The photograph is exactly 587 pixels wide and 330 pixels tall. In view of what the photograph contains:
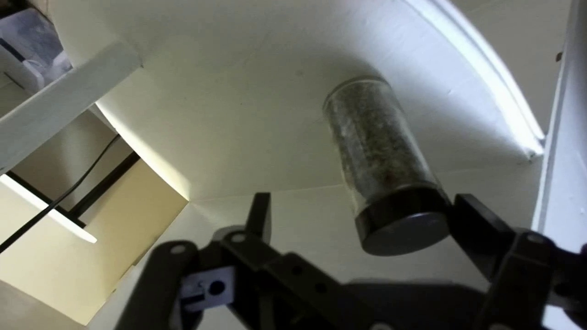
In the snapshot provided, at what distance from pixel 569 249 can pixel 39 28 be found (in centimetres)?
265.1

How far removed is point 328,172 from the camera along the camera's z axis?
30.7cm

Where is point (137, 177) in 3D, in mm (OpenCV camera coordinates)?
(-1117, 80, 2376)

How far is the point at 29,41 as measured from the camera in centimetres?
198.5

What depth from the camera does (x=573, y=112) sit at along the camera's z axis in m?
0.23

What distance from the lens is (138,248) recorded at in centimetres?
237.4

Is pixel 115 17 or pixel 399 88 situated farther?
pixel 115 17

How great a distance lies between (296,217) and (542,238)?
0.22 metres

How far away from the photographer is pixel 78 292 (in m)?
2.14

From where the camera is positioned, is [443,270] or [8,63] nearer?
[443,270]

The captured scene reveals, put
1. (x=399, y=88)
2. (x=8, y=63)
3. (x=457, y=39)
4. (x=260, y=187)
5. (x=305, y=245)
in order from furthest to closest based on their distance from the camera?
1. (x=8, y=63)
2. (x=260, y=187)
3. (x=305, y=245)
4. (x=399, y=88)
5. (x=457, y=39)

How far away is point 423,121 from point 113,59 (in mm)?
280

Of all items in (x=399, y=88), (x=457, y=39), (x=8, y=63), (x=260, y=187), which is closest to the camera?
(x=457, y=39)

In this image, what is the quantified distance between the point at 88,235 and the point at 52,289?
49.3 centimetres

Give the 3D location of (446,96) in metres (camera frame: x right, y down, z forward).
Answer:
(0.084, -0.038, 0.188)

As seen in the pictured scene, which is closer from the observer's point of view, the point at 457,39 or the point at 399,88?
the point at 457,39

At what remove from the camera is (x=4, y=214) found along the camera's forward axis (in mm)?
1753

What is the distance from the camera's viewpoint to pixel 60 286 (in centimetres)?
205.0

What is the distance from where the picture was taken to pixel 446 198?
0.15 m

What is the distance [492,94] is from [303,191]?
21.0cm

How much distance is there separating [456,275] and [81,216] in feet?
7.95

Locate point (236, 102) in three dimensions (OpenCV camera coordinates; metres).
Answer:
(-0.052, -0.056, 0.300)

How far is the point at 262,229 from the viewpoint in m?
0.12
